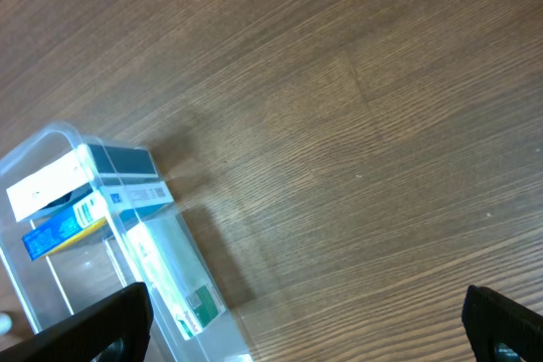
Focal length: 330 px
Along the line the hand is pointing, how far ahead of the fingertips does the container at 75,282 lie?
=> 23.7 cm.
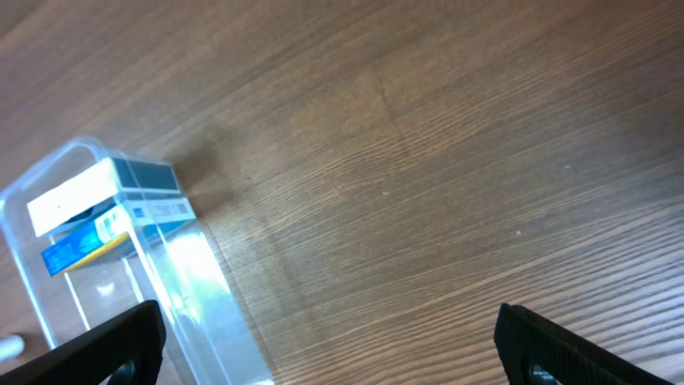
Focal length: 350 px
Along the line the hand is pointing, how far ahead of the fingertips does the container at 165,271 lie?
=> 18.0 cm.
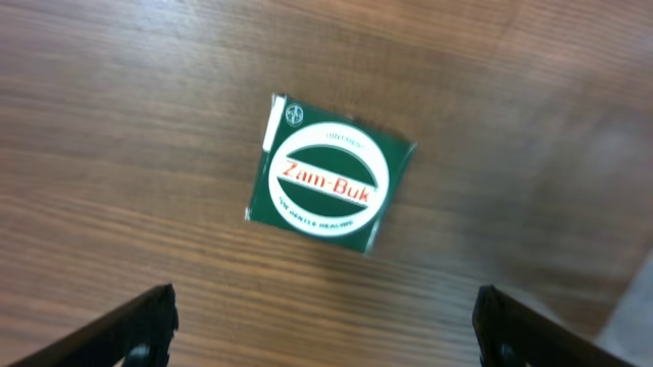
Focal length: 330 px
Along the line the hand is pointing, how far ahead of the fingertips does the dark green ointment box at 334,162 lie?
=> 7.0 cm.
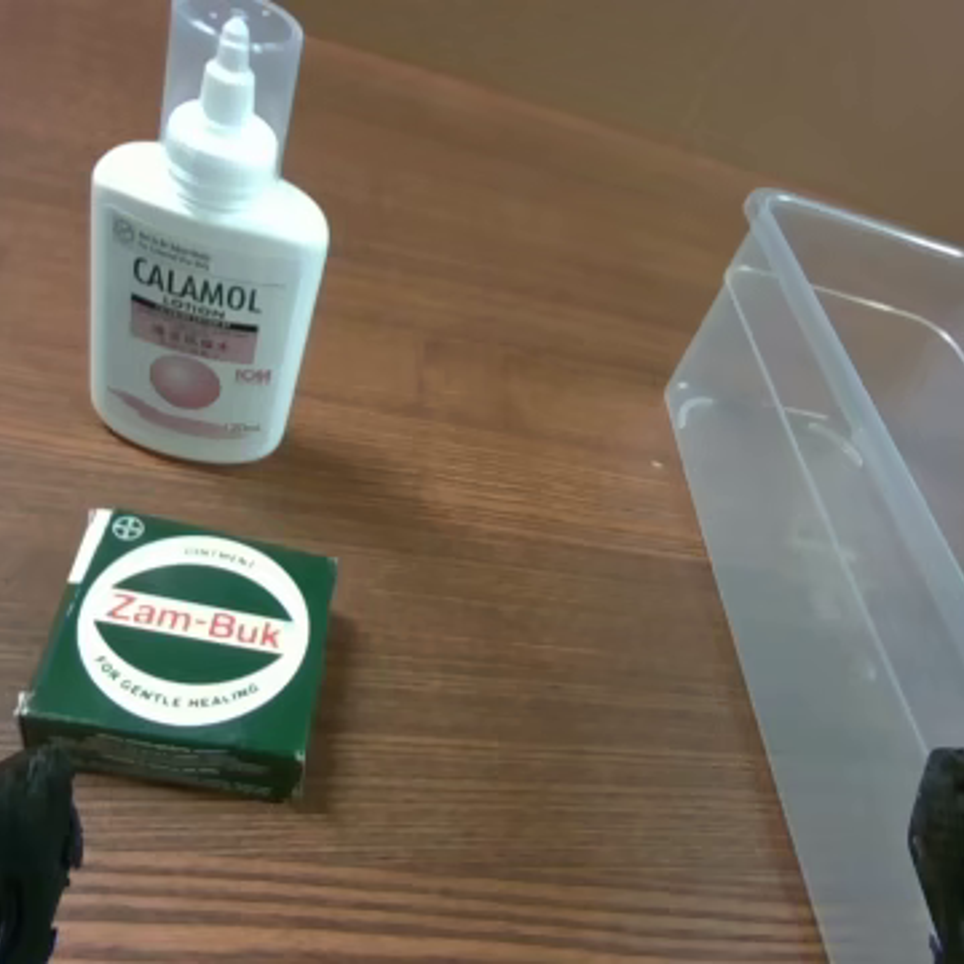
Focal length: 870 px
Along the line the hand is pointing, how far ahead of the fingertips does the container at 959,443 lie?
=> 27.4 cm.
